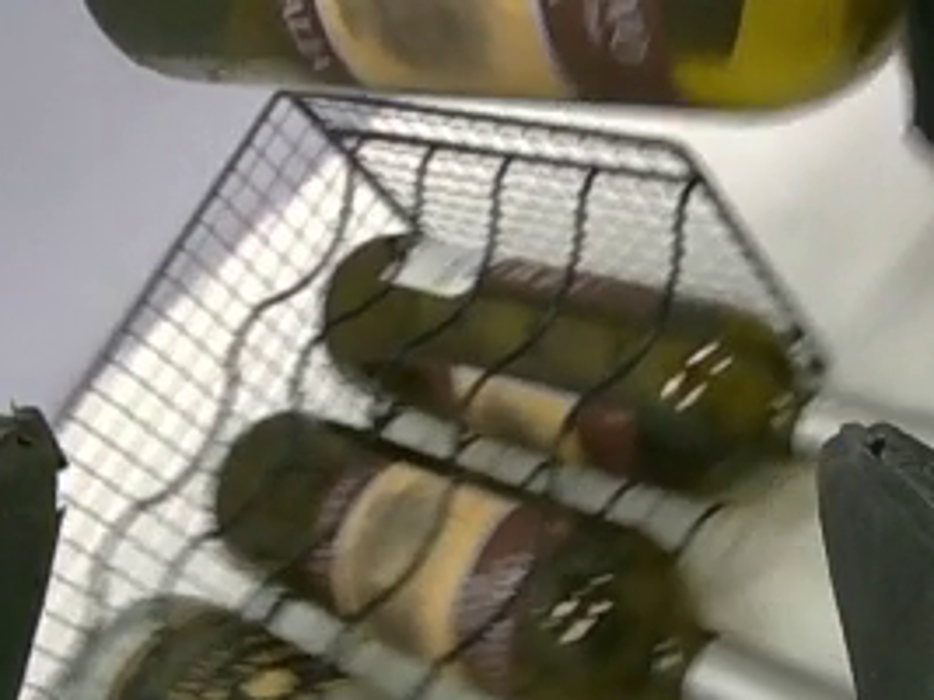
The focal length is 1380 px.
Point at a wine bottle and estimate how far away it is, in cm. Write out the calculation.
Position in the image: (606, 372)
Opposite edges: (653, 485), (700, 299)
Apparent size = √((700 - 653)² + (485 - 299)²) = 192 px
Physical size ≈ 7.0 cm
Distance = focal length × physical size / apparent size = 1380 × 7.0 / 192 = 50.3 cm
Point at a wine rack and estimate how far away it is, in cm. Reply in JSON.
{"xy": [218, 351], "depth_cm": 71.6}
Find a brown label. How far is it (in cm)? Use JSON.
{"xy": [208, 684], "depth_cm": 47.8}
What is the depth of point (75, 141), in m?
0.695
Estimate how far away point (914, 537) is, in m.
0.118
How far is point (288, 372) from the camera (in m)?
0.676
